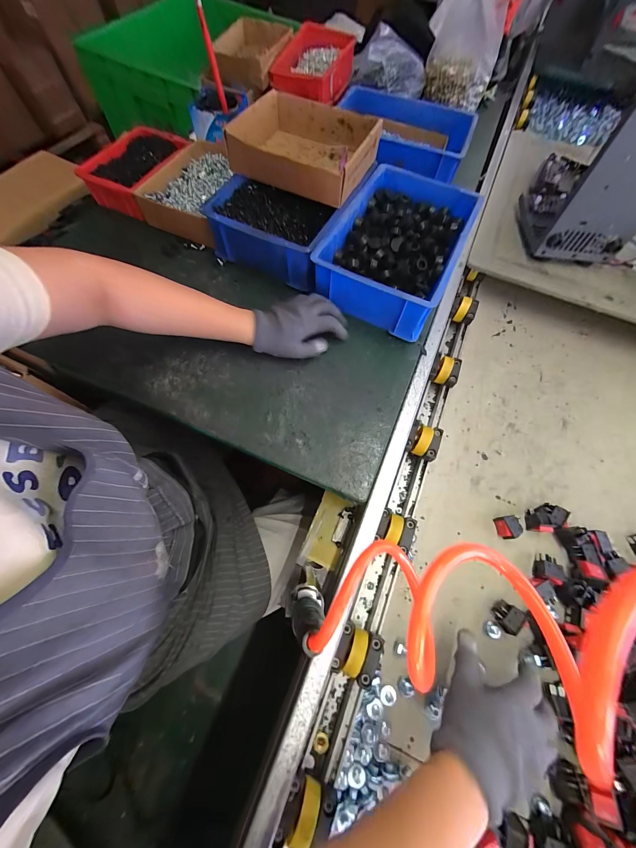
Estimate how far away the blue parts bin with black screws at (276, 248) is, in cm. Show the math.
Endpoints: (203, 208), (314, 248)
True size ≈ 20.4 cm
Size in the image = sqrt((314 - 203)^2 + (248 - 208)^2) = 118 px
Focal length ≈ 290 px
Distance = focal length * true size / size in the image = 290 * 20.4 / 118 = 50.1 cm
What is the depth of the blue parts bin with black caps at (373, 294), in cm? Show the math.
Endpoints: (423, 177), (357, 319)
True size ≈ 27.3 cm
Size in the image = sqrt((423 - 357)^2 + (319 - 177)^2) = 157 px
Distance = focal length * true size / size in the image = 290 * 27.3 / 157 = 50.4 cm
